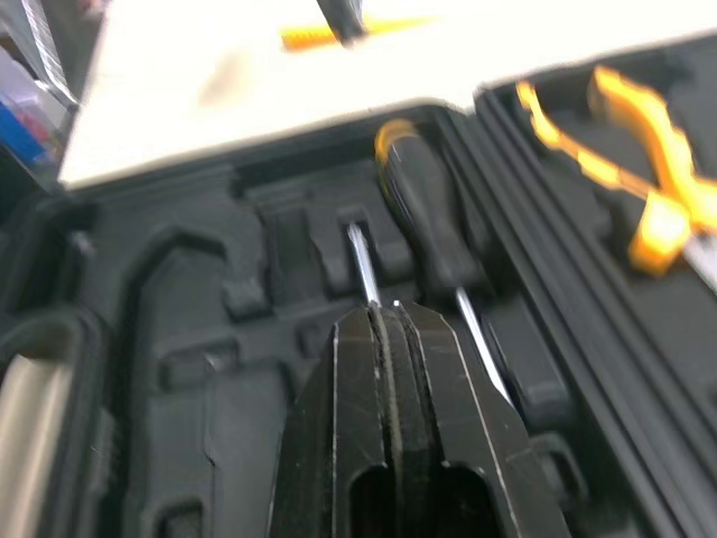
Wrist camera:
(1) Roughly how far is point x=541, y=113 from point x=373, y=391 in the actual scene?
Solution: 0.170 m
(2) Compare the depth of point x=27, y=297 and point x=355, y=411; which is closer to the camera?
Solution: point x=355, y=411
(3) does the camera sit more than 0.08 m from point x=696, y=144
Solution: yep
